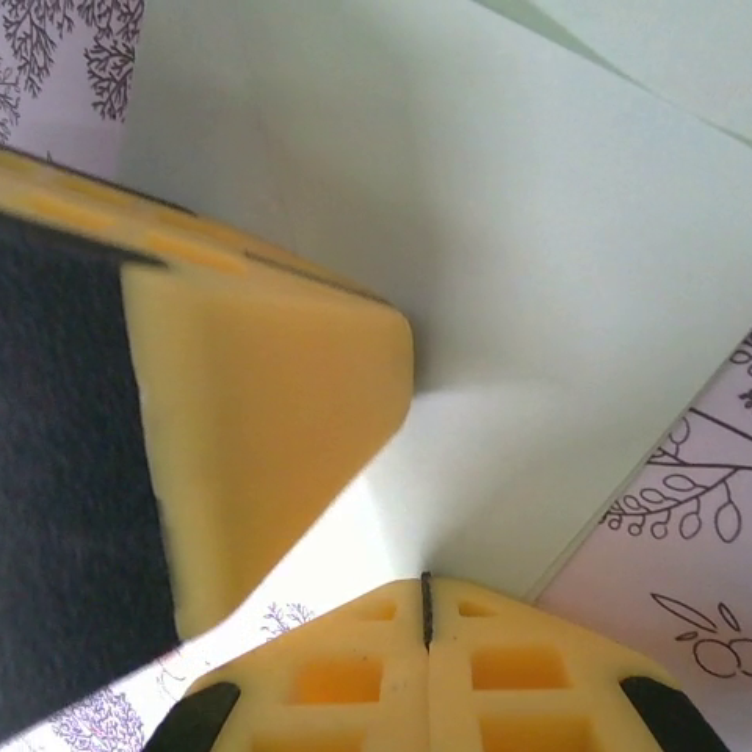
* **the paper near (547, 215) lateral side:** right
